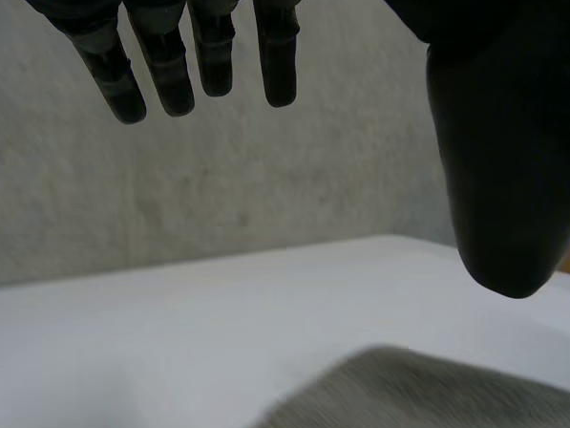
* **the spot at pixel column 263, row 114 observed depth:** 74.5 centimetres
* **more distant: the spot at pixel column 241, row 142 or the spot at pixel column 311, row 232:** the spot at pixel column 311, row 232
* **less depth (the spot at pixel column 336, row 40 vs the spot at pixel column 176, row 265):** the spot at pixel column 176, row 265
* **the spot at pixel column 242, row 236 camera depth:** 75.7 centimetres
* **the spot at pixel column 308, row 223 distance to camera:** 84.4 centimetres
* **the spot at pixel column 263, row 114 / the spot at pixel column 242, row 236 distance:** 24.7 centimetres
